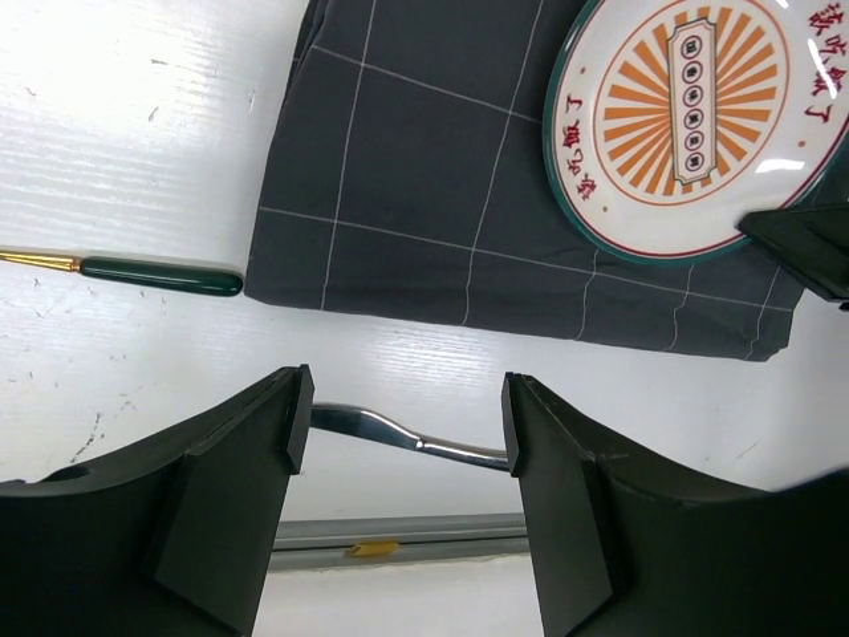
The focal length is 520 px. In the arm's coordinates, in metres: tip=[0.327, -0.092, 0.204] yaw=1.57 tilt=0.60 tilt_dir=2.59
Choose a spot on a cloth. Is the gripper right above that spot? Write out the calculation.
Cloth: pixel (407, 206)
Spot straight below the gripper: (313, 242)
Gap right in the picture ≈ 0.060 m
Gap up in the picture ≈ 0.017 m
Picture right, in the arm's axes = (cos(yaw), sin(yaw)) = (cos(1.57), sin(1.57)) = (0.001, 1.000)
Picture up, in the arm's axes = (-sin(yaw), cos(yaw)) = (-1.000, 0.001)
Move = gap right * picture right + gap up * picture up = 0.060 * (0.001, 1.000) + 0.017 * (-1.000, 0.001) = (-0.017, 0.060) m
New position = tip + move = (0.327, -0.092) + (-0.017, 0.060) = (0.310, -0.032) m
Distance to move = sqrt((-0.017)^2 + 0.060^2) = 0.062 m
Lined up (within 0.02 m)? 0.062 >= 0.02, so no
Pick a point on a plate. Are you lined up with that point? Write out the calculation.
Plate: pixel (697, 113)
Spot straight below the gripper: (313, 242)
Gap right in the picture ≈ 0.240 m
Gap up in the picture ≈ 0.073 m
Picture right, in the arm's axes = (cos(yaw), sin(yaw)) = (cos(1.57), sin(1.57)) = (0.001, 1.000)
Picture up, in the arm's axes = (-sin(yaw), cos(yaw)) = (-1.000, 0.001)
Move = gap right * picture right + gap up * picture up = 0.240 * (0.001, 1.000) + 0.073 * (-1.000, 0.001) = (-0.073, 0.240) m
New position = tip + move = (0.327, -0.092) + (-0.073, 0.240) = (0.254, 0.148) m
Distance to move = sqrt((-0.073)^2 + 0.240^2) = 0.251 m
Lined up (within 0.02 m)? 0.251 >= 0.02, so no
